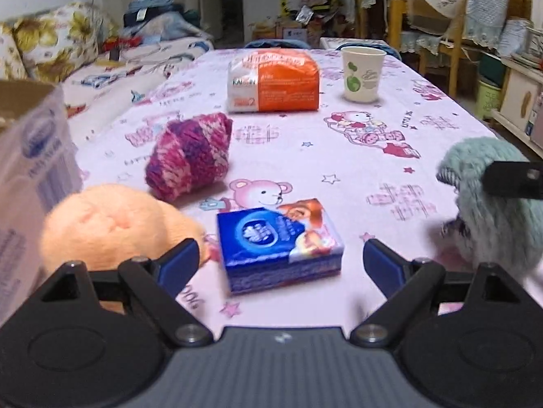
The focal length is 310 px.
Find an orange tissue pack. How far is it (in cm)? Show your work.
Pixel: (274, 83)
Edges: (227, 81), (320, 80)
Apparent span = sqrt((320 - 227)^2 + (81 - 80)^2) = 93 px
Physical span ≈ 11.0 cm
Distance from the camera = focal length * physical span / apparent span = 310 * 11.0 / 93 = 36.7 cm
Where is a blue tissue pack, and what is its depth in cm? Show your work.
Pixel: (279, 245)
Edges: (221, 255), (339, 236)
Apparent span = sqrt((339 - 221)^2 + (255 - 236)^2) = 120 px
Physical span ≈ 6.3 cm
Distance from the camera = focal length * physical span / apparent span = 310 * 6.3 / 120 = 16.3 cm
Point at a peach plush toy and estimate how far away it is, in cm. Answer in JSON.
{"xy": [116, 224], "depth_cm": 12.2}
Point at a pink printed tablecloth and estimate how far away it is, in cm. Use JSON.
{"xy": [366, 151], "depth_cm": 28.9}
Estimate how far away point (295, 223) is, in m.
0.166
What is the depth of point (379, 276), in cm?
11.5
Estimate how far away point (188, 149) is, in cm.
20.8
